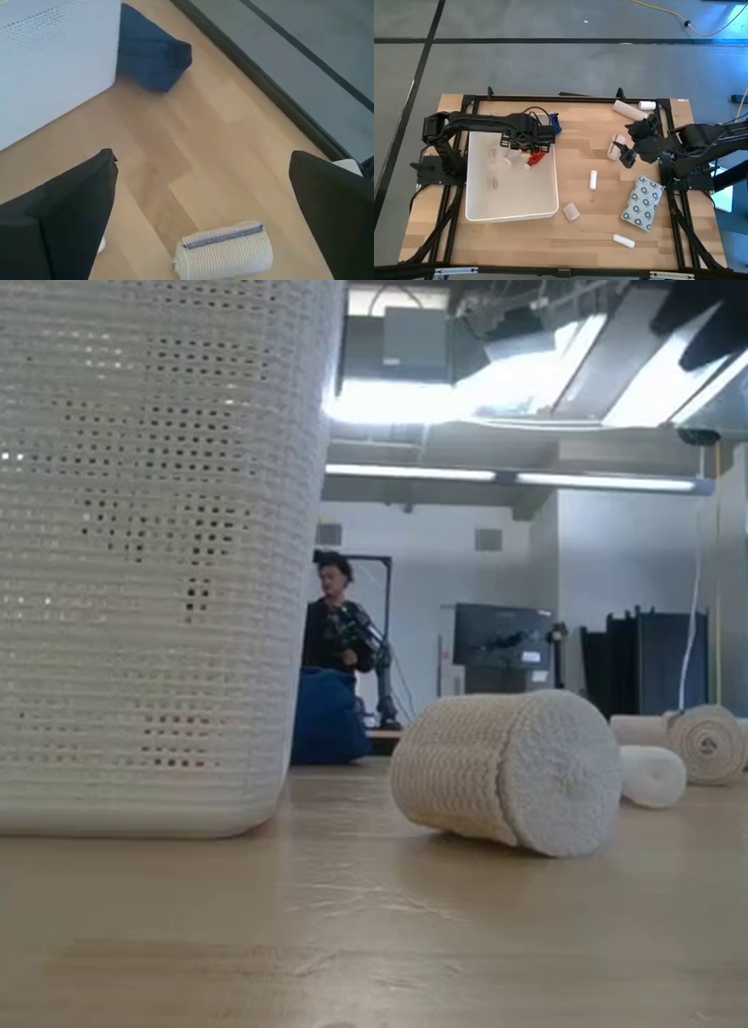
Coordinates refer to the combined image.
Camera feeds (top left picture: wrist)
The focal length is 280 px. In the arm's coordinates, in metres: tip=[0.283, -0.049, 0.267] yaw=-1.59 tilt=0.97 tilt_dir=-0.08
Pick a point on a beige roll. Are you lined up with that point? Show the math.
Beige roll: at (225, 249)
Going straight down, the gripper lands at: (165, 267)
Gap right in the image ≈ 0.064 m
Gap up in the image ≈ 0.012 m
Image right, in the arm's axes = (cos(yaw), sin(yaw)) = (cos(-1.59), sin(-1.59)) = (-0.019, -1.000)
Image up, in the arm's axes = (-sin(yaw), cos(yaw)) = (1.000, -0.019)
Move = gap right × image right + gap up × image up = 0.064 × (-0.019, -1.000) + 0.012 × (1.000, -0.019) = (0.011, -0.064) m
Target = tip + move = (0.283, -0.049) + (0.011, -0.064) = (0.294, -0.113) m
Length of the move = √(0.011² + (-0.064)²) = 0.065 m
Lined up (within 0.02 m)? 0.065 ≥ 0.02, so no
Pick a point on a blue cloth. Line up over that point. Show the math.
Blue cloth: at (152, 52)
Going straight down, the gripper lands at: (165, 267)
Gap right in the image ≈ -0.032 m
Gap up in the image ≈ 0.310 m
Image right, in the arm's axes = (cos(yaw), sin(yaw)) = (cos(-1.59), sin(-1.59)) = (-0.019, -1.000)
Image up, in the arm's axes = (-sin(yaw), cos(yaw)) = (1.000, -0.019)
Move = gap right × image right + gap up × image up = -0.032 × (-0.019, -1.000) + 0.310 × (1.000, -0.019) = (0.311, 0.026) m
Target = tip + move = (0.283, -0.049) + (0.311, 0.026) = (0.594, -0.023) m
Length of the move = √(0.311² + 0.026²) = 0.312 m
Lined up to begin with (within 0.02 m)? 0.312 ≥ 0.02, so no
